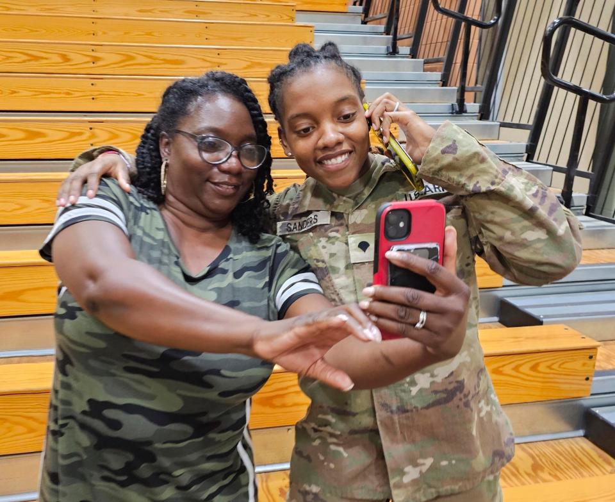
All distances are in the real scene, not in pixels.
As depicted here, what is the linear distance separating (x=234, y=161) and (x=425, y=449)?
0.51 m

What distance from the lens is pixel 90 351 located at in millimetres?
674

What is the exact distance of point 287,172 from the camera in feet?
6.89

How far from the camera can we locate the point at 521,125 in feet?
10.0

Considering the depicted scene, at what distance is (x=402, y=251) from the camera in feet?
1.79

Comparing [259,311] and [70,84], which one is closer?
[259,311]

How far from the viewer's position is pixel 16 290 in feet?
5.36

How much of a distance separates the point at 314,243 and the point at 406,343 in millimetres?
290

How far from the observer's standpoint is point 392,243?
557 millimetres

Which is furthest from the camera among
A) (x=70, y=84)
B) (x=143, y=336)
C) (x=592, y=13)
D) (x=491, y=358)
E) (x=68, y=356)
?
(x=592, y=13)

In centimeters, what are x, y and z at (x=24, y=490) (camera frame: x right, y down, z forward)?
(-72, 61, 139)

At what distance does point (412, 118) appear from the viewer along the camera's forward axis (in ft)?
2.73

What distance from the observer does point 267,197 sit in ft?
3.31

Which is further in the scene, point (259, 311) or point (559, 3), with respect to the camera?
point (559, 3)

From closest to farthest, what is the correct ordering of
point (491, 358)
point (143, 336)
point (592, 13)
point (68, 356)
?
1. point (143, 336)
2. point (68, 356)
3. point (491, 358)
4. point (592, 13)

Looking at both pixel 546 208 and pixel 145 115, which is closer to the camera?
pixel 546 208

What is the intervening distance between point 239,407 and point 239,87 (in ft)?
1.53

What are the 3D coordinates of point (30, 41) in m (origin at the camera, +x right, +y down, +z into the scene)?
(-1.33, -1.00, 2.61)

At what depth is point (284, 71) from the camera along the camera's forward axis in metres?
0.83

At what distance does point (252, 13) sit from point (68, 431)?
322 centimetres

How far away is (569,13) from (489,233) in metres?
2.32

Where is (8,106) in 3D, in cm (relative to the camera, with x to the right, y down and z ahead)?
(-133, -64, 241)

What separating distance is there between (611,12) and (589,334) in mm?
2212
